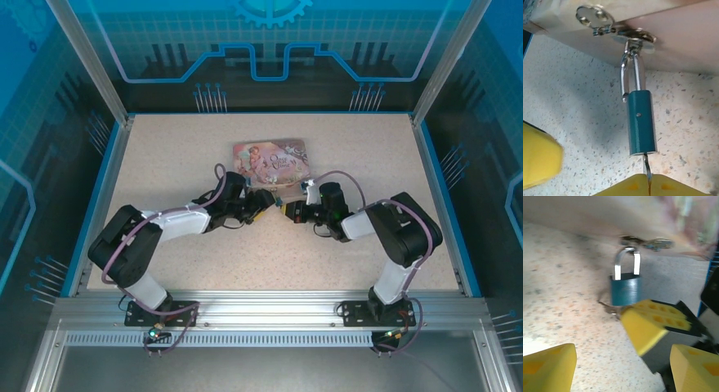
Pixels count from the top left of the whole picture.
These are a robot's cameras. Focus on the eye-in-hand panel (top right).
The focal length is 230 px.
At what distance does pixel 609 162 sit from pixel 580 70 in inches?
5.52

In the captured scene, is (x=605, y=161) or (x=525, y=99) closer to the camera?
(x=605, y=161)

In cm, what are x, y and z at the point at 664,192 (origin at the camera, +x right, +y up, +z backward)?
(1.4, -3.1, -7.4)

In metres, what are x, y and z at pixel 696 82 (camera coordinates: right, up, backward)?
(0.046, 0.009, -0.138)

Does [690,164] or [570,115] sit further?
[570,115]

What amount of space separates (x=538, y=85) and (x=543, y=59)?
57 millimetres

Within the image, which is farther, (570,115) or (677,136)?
(570,115)

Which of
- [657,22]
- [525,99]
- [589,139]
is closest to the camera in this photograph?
[657,22]

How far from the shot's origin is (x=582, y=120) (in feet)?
0.814

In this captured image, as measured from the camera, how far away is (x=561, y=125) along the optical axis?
28.6 cm

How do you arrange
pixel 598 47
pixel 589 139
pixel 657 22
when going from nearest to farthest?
pixel 657 22
pixel 598 47
pixel 589 139

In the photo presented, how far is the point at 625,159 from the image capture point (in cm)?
17.2

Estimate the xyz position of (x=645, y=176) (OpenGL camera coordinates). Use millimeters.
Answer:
(9, -30, -87)

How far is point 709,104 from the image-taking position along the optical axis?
12.6 centimetres

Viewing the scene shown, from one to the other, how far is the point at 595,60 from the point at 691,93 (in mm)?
151

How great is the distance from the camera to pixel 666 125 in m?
0.149

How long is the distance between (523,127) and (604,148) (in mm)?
74

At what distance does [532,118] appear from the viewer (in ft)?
1.293

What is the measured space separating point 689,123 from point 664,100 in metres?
0.029

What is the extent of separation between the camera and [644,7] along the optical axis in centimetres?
7.4

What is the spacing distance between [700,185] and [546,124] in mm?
258

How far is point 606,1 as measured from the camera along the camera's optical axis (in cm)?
7.9

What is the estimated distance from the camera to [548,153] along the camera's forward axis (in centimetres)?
13.7
